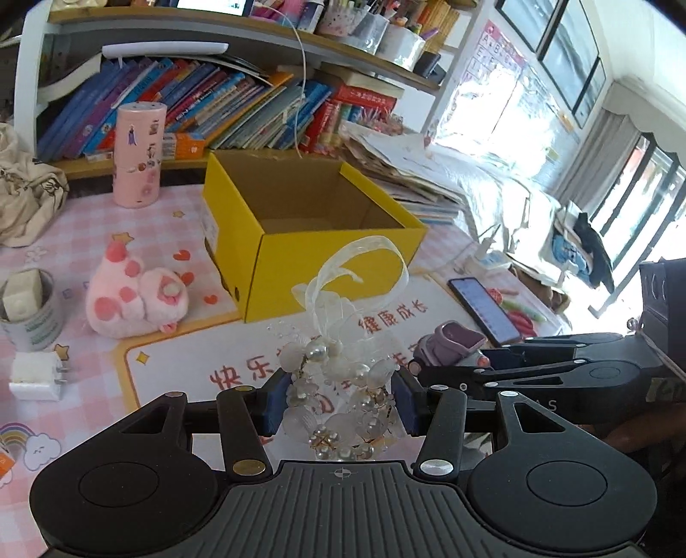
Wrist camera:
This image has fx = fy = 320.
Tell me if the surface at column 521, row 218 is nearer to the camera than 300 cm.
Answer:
yes
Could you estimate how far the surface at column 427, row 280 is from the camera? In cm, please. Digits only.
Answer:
56.0
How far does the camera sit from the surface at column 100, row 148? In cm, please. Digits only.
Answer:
43.1
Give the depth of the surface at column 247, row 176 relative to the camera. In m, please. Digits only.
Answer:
0.442
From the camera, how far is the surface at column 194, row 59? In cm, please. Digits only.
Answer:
43.6
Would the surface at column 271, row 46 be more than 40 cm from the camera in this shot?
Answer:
yes
